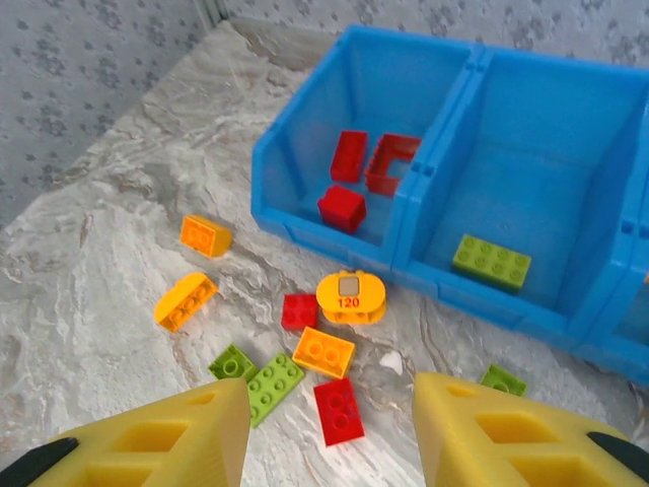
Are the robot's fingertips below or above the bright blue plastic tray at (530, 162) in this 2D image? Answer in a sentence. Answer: The robot's fingertips appear below the bright blue plastic tray at (530, 162) in the 2D image.
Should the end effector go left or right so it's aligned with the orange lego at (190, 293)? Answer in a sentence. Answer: I'm going with left.
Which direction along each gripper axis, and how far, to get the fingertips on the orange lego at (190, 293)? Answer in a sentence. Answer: Using the gripper's own axes, the move from the fingertips to the orange lego at (190, 293) is 0.135 m to the left, 0.140 m down and 0.265 m forward.
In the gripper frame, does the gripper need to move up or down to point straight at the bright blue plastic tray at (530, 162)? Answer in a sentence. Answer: Move the gripper down.
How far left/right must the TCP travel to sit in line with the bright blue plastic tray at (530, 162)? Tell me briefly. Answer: Probably 0.229 m to the right.
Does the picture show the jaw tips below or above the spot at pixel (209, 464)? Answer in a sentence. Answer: In the picture, the jaw tips are above the spot at pixel (209, 464).
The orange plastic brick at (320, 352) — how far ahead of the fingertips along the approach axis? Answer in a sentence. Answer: That'd be 0.205 m.
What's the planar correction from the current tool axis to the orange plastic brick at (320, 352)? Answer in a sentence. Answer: It's 0.005 m to the left and 0.163 m down.
